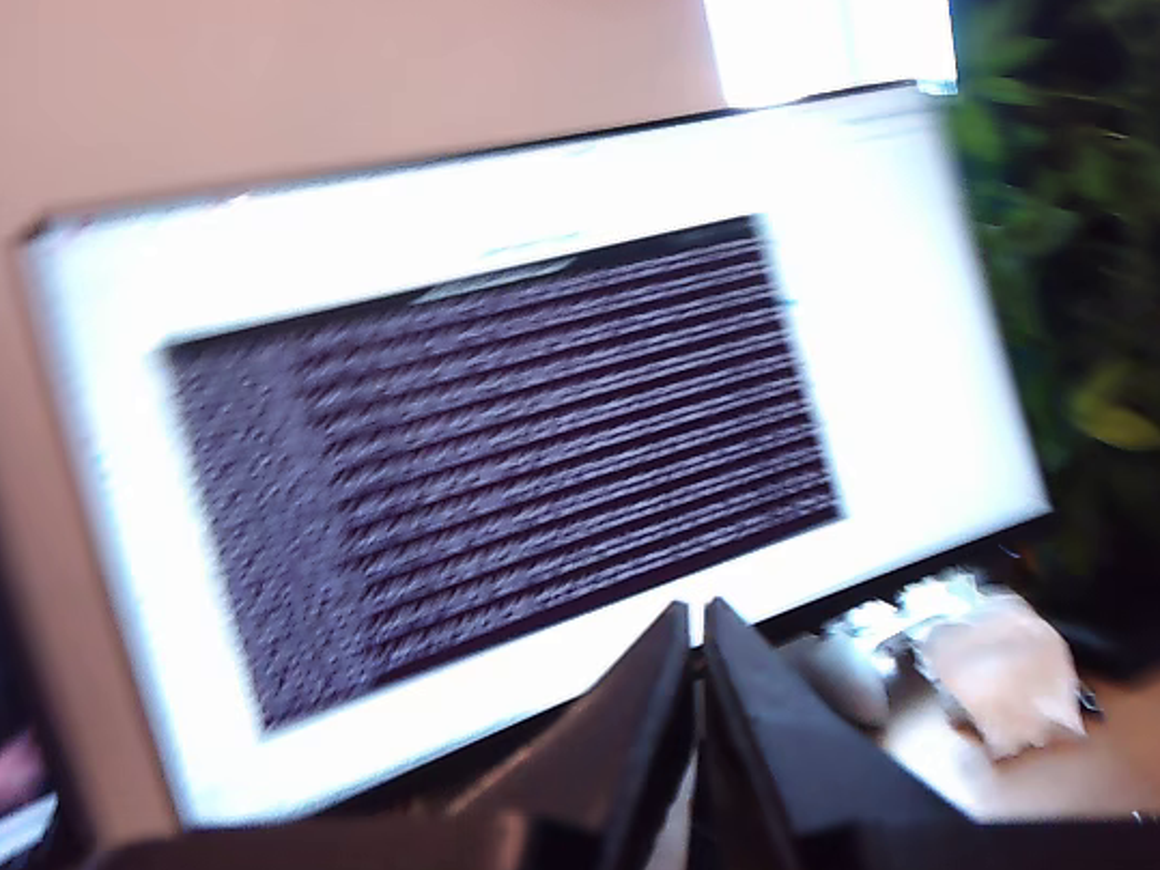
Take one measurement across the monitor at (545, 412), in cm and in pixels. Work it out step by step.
Real size ~ 54.5 cm
Edge pixels: (94, 539), (983, 290)
Apparent size = sqrt((983 - 94)**2 + (539 - 290)**2) = 923 px
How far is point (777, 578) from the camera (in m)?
0.59
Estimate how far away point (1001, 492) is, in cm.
66.2
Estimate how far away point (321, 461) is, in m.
0.50
